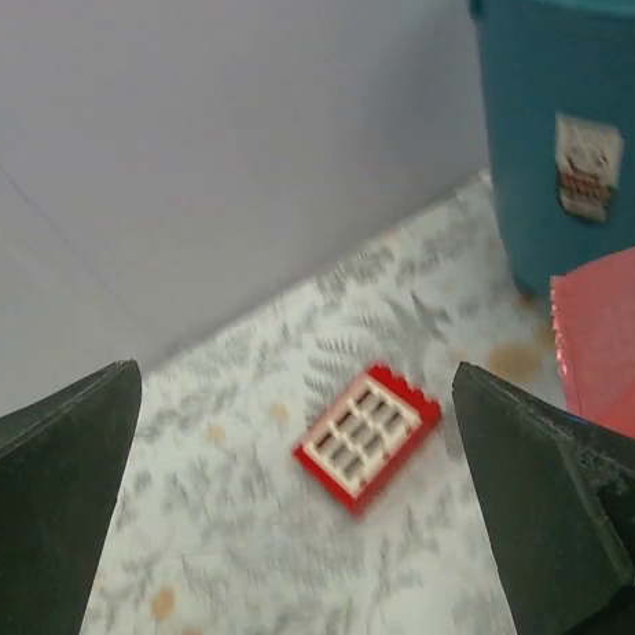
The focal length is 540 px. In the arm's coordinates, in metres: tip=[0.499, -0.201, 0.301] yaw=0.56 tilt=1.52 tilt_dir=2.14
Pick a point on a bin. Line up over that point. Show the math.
Bin: pixel (617, 79)
Where the gripper would land: (416, 570)
Gap right in the picture ~ 0.130 m
Gap up in the picture ~ 0.137 m
Picture right, in the arm's axes = (cos(yaw), sin(yaw)) = (cos(0.56), sin(0.56)) = (0.847, 0.531)
Picture up, in the arm's axes = (-sin(yaw), cos(yaw)) = (-0.531, 0.847)
Move = gap right * picture right + gap up * picture up = 0.130 * (0.847, 0.531) + 0.137 * (-0.531, 0.847) = (0.037, 0.185) m
New position = tip + move = (0.499, -0.201) + (0.037, 0.185) = (0.536, -0.016) m
Distance to move = sqrt(0.037**2 + 0.185**2) = 0.189 m
Lined up before moving (within 0.02 m)? 0.189 >= 0.02, so no
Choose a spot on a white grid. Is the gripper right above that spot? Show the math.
White grid: pixel (363, 429)
Where the gripper would land: (416, 570)
Gap right in the picture ~ -0.024 m
Gap up in the picture ~ 0.090 m
Picture right, in the arm's axes = (cos(yaw), sin(yaw)) = (cos(0.56), sin(0.56)) = (0.847, 0.531)
Picture up, in the arm's axes = (-sin(yaw), cos(yaw)) = (-0.531, 0.847)
Move = gap right * picture right + gap up * picture up = -0.024 * (0.847, 0.531) + 0.090 * (-0.531, 0.847) = (-0.068, 0.063) m
New position = tip + move = (0.499, -0.201) + (-0.068, 0.063) = (0.431, -0.138) m
Distance to move = sqrt((-0.068)**2 + 0.063**2) = 0.093 m
Lined up (within 0.02 m)? 0.093 >= 0.02, so no
